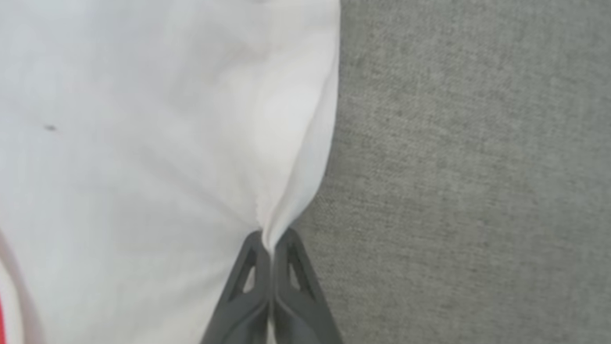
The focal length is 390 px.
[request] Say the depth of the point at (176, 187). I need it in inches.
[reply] Depth: 3.8 in.
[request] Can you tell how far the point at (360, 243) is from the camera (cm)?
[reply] It's 11.2 cm away.
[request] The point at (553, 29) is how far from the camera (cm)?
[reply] 13.3 cm from the camera.
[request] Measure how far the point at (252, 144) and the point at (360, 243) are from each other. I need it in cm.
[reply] 4.1 cm
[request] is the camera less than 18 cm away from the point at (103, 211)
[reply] yes
